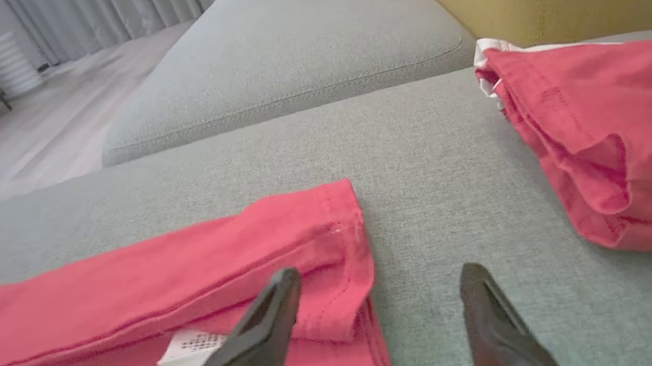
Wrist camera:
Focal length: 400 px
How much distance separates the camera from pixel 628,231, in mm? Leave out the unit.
129

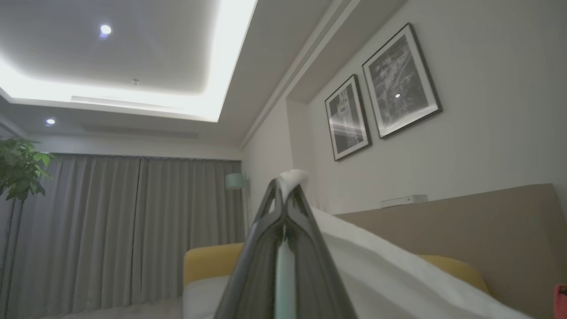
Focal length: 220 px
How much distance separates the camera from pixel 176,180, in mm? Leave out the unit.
3466

